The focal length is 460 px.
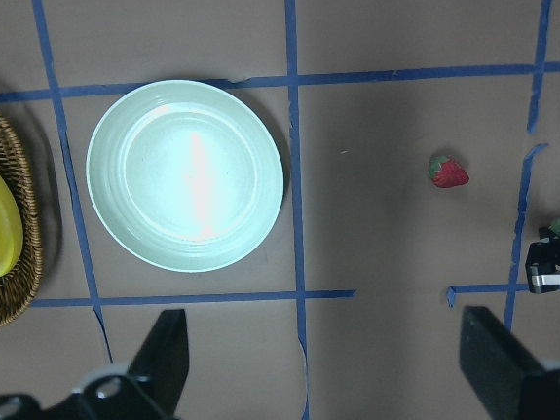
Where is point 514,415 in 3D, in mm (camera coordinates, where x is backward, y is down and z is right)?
(-104, 48, 54)

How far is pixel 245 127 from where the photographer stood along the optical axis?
0.45 meters

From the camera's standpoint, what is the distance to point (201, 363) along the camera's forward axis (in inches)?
21.85

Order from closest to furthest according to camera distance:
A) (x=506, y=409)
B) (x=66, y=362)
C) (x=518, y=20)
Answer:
1. (x=506, y=409)
2. (x=518, y=20)
3. (x=66, y=362)

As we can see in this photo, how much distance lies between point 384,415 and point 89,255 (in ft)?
1.33

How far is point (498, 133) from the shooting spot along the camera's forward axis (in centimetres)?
45.4

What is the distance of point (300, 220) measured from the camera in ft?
1.61

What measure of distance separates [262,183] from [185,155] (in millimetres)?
84

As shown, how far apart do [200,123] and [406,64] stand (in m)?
0.21

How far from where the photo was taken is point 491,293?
51.1cm

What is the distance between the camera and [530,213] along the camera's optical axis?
48.0cm

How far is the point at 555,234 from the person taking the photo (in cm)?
45.9

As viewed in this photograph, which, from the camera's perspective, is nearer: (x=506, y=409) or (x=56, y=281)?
(x=506, y=409)

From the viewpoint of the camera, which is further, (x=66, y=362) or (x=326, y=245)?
(x=66, y=362)

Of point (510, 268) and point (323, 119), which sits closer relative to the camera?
point (323, 119)

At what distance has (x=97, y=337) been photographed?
1.797 ft

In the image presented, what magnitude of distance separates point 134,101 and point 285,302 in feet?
0.88

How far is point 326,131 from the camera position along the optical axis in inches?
18.09

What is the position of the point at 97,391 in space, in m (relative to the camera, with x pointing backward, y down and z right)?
(-0.097, 0.038, -0.038)

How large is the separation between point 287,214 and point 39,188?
0.872 feet

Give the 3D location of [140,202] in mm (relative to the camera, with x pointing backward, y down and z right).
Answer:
(-484, -8, -147)

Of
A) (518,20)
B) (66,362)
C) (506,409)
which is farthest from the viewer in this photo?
(66,362)

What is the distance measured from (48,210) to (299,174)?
274mm
